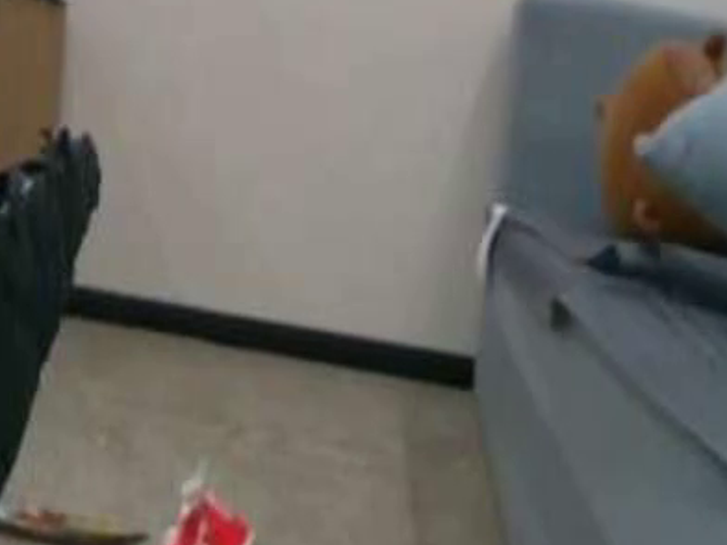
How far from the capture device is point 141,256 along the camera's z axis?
1726 mm

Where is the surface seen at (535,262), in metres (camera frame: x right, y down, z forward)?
(0.199, -0.010, 1.042)

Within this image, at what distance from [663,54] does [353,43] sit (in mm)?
635

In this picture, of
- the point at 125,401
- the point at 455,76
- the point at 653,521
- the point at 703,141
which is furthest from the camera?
the point at 455,76

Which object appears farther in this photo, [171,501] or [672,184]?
[171,501]

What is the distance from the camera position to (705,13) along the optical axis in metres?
1.649

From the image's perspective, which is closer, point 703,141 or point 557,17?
point 703,141

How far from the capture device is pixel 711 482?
19.96 inches

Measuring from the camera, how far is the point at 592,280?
0.854 metres

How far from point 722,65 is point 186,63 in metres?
0.952

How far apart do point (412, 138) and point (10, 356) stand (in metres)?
1.623

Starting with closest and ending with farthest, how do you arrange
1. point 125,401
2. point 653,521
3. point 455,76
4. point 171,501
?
point 653,521, point 171,501, point 125,401, point 455,76

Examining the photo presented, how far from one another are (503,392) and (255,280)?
0.674 metres

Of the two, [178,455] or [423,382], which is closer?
[178,455]

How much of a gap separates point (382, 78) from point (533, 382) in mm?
817

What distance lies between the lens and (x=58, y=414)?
4.297 feet

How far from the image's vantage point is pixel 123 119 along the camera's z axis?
1706mm

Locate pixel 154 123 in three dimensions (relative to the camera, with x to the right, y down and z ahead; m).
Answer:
(-0.392, -0.213, 1.706)

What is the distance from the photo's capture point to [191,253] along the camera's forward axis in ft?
5.661

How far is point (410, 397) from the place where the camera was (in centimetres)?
165.3

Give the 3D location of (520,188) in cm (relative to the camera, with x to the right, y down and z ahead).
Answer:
(27.2, -11.1, 155.4)

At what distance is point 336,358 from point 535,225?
669 millimetres

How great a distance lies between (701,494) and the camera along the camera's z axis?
0.517 meters
